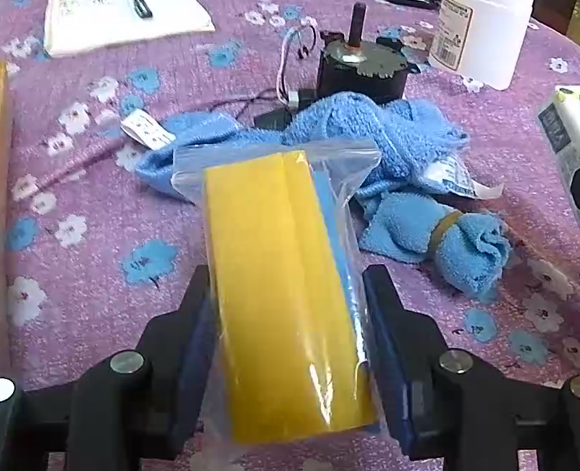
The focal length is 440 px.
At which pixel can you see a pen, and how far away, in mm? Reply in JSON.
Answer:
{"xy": [142, 5], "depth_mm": 418}

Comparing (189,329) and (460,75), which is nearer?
(189,329)

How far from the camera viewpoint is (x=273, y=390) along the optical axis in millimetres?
99

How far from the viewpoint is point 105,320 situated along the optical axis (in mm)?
180

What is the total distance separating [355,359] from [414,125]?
0.149m

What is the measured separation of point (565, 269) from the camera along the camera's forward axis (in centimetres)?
21.7

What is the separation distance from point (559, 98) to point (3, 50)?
456 mm

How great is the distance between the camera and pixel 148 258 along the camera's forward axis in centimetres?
20.7

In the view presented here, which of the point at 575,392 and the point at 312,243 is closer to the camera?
the point at 575,392

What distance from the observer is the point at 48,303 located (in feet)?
0.592

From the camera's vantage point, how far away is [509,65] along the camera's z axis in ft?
1.134

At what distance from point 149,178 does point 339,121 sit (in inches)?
3.95

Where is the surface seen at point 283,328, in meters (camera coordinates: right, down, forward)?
(-0.001, 0.022, 0.104)

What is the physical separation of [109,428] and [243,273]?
0.177ft

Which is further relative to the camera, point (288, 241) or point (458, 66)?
point (458, 66)

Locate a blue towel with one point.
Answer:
(387, 173)

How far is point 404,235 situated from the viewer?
203 mm

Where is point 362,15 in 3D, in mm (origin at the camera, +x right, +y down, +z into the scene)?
(45, -133, 244)

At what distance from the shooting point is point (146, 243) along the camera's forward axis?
21.2cm
